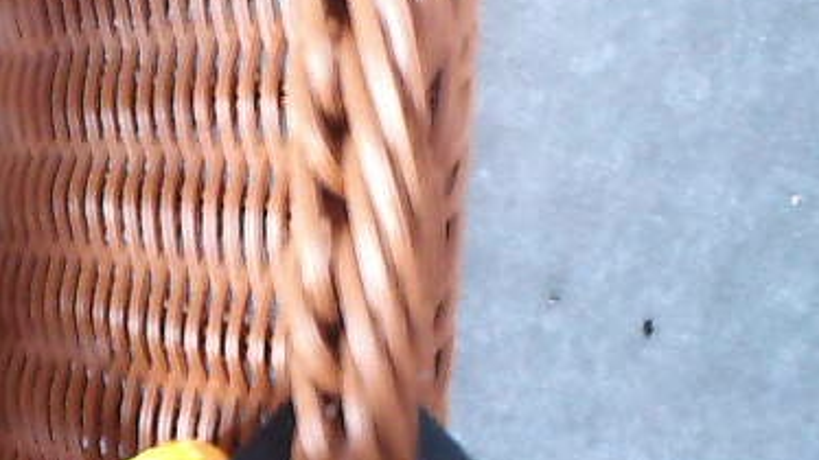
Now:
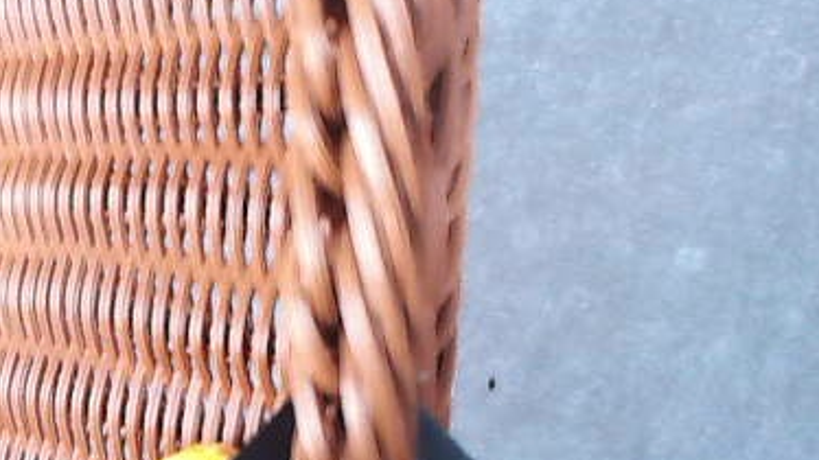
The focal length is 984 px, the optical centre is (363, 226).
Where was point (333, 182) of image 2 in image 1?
moved
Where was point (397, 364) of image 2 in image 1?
moved
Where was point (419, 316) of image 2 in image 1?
moved
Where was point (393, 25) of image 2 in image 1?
moved
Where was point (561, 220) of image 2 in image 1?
[747, 60]
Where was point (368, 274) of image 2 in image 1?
moved
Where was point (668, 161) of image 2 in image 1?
out of view
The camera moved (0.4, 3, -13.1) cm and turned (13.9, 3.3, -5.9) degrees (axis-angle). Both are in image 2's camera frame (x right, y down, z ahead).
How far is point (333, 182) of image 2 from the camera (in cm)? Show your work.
Match in image 1: it moved, so can't triangulate
Depth by eye ~ 10.2 cm
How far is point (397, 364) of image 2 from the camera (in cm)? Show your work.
Match in image 1: it moved, so can't triangulate
Depth by eye ~ 10.1 cm
